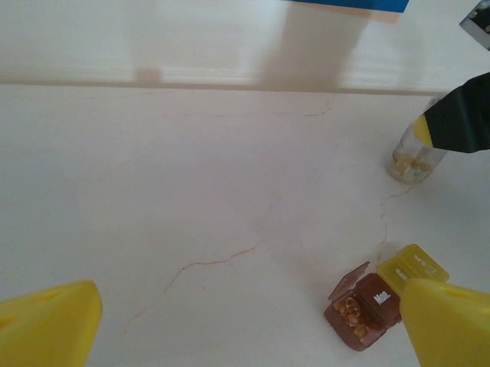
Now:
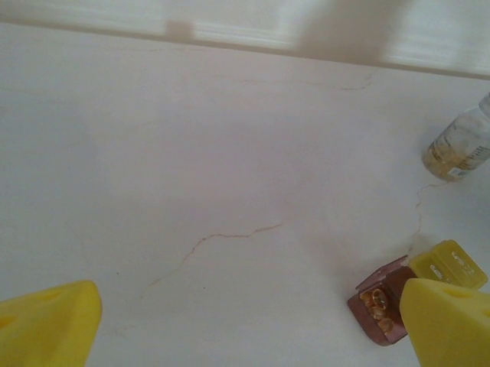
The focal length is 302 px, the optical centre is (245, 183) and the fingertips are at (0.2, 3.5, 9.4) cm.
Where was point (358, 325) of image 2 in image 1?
[336, 334]
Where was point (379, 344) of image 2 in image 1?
[356, 350]
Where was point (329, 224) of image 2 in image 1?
[301, 242]
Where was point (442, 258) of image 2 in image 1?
[406, 261]
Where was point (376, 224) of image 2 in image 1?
[345, 237]
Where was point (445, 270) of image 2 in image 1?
[409, 272]
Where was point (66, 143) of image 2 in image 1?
[46, 190]
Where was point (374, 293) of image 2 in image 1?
[347, 302]
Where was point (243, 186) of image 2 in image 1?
[217, 215]
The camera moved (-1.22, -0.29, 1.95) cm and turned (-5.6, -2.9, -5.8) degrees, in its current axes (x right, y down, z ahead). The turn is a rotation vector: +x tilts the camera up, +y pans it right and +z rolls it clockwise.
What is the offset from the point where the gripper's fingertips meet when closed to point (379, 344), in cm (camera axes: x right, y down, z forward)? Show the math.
Match in image 1: (356, 350)
Lens distortion: small
Without the rotation = (356, 350) rotated by (5.6, 2.9, 5.8) degrees = (352, 327)
Shift in x = 352 - 379 = -27 px
Pixels from centre = 352 - 245 = 107 px
Depth = (focal length × move right - pixels from centre × move ahead) / shift = (302 × (-1.22) - 107 × 1.95) / (-27) = (-368.44 - 208.65) / (-27) = -577.09 / (-27) = 21.4 cm
Right of the camera ≈ 9.6 cm
Down from the camera ≈ 11.6 cm
Offset = (right, down, depth) - fingertips = (9.6, 11.6, 21.4) - (0.2, 3.5, 9.4) = (9.4, 8.1, 12.0) cm
Between the fingers? no
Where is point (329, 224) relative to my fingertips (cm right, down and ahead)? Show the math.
Match in image 1: (301, 242)
Lens distortion: small
Without the rotation = (301, 242) rotated by (5.6, 2.9, 5.8) degrees = (311, 218)
Shift in x = 311 - 329 = -18 px
Pixels from centre = 311 - 245 = 66 px
Depth = (focal length × move right - pixels from centre × move ahead) / shift = (302 × (-1.22) - 66 × 1.95) / (-18) = (-368.44 - 128.7) / (-18) = -497.14 / (-18) = 27.6 cm
Right of the camera = (x - centre x) × depth / focal length = (329 - 245) × 27.6 / 302 = 7.7 cm
Down from the camera = (y - centre y) × depth / focal length = (224 - 183) × 27.6 / 302 = 3.7 cm
Offset = (right, down, depth) - fingertips = (7.7, 3.7, 27.6) - (0.2, 3.5, 9.4) = (7.5, 0.2, 18.2) cm
Between the fingers? no
